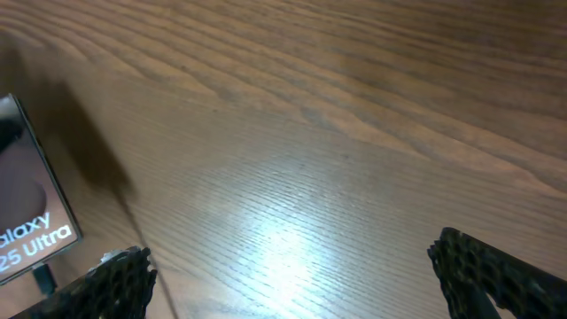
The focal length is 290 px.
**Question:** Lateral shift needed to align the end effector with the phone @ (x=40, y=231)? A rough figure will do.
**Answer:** Around 216 millimetres to the left.

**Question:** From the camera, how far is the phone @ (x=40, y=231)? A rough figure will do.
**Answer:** 254 millimetres, roughly.

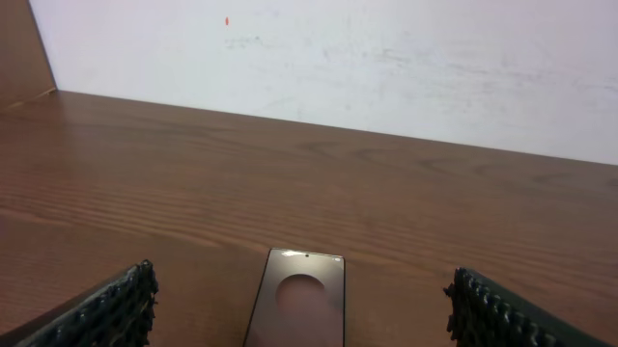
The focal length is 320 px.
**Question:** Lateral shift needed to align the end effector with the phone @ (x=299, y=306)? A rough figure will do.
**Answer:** Around 10 millimetres to the left.

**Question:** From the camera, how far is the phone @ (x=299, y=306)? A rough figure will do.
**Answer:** 274 millimetres, roughly.

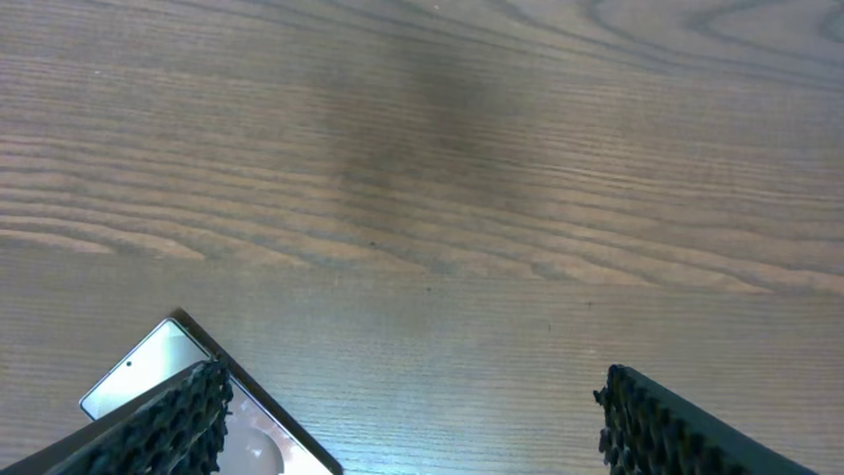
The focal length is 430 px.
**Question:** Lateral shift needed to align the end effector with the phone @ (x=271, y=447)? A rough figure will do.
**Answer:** Around 100 millimetres to the left.

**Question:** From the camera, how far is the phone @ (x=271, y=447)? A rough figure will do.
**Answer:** 277 millimetres, roughly.

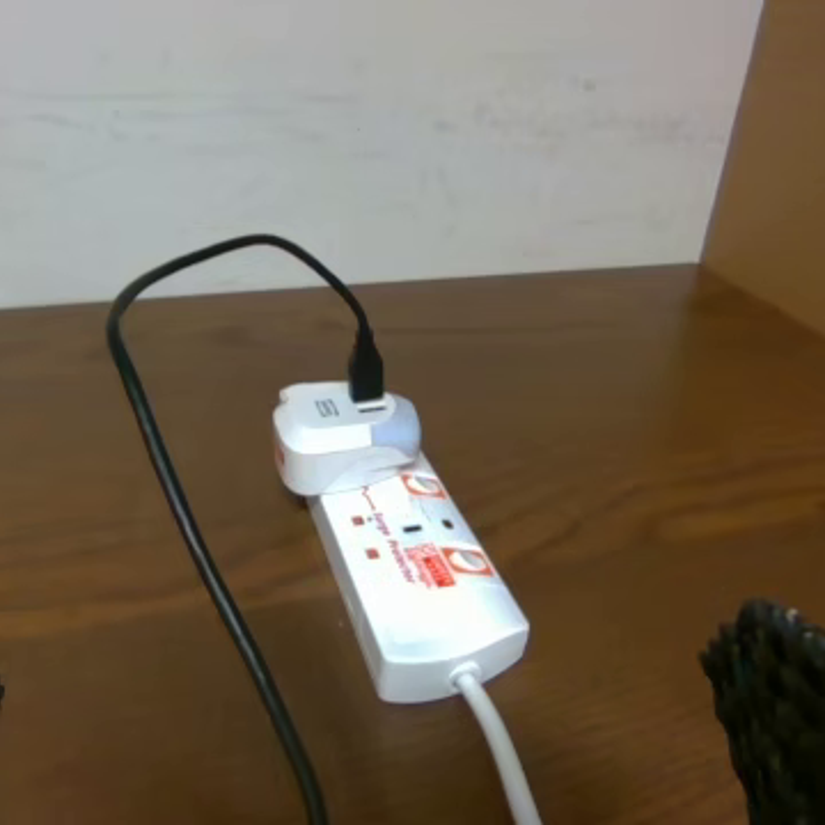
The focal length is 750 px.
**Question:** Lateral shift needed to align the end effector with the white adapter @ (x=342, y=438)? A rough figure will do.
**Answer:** Around 3 millimetres to the right.

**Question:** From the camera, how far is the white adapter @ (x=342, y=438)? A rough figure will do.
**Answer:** 349 millimetres, roughly.

